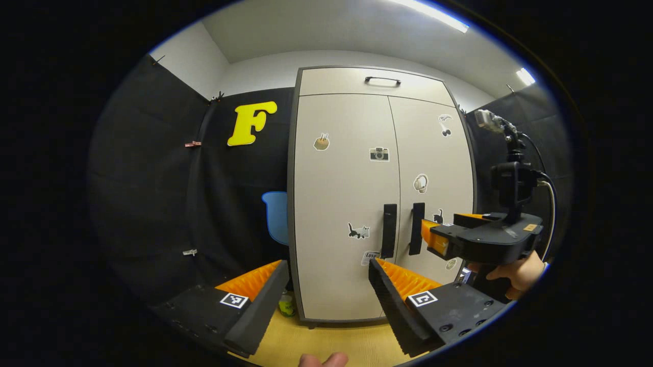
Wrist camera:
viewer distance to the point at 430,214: 0.354 m.
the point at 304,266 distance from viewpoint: 0.377 m.
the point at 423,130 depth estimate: 0.371 m.
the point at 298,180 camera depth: 0.387 m.
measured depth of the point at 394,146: 0.378 m.
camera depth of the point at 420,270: 0.349 m.
